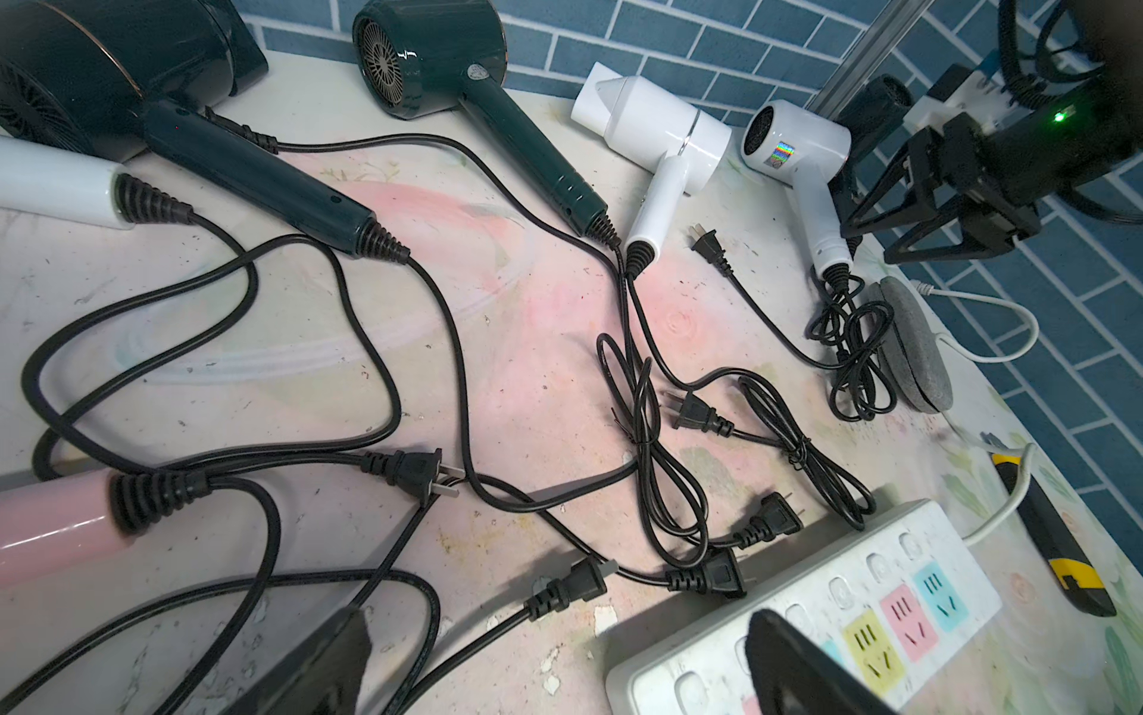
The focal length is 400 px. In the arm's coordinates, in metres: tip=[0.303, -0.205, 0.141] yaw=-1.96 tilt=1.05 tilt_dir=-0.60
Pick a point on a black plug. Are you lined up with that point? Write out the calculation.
Black plug: at (716, 577)
Spot straight below the gripper: (471, 627)
Error right in the picture ≈ 0.139 m
Error up in the picture ≈ 0.024 m
Picture right, in the arm's axes = (cos(yaw), sin(yaw)) = (cos(-1.96), sin(-1.96)) = (-0.379, -0.925)
Picture up, in the arm's axes = (-sin(yaw), cos(yaw)) = (0.925, -0.379)
Move = error right * picture right + error up * picture up = 0.139 * (-0.379, -0.925) + 0.024 * (0.925, -0.379) = (-0.030, -0.138) m
Goal = tip + move = (0.303, -0.205) + (-0.030, -0.138) = (0.273, -0.343) m
Distance to move = sqrt((-0.030)^2 + (-0.138)^2) = 0.141 m
Lined up (within 0.02 m)? 0.141 >= 0.02, so no
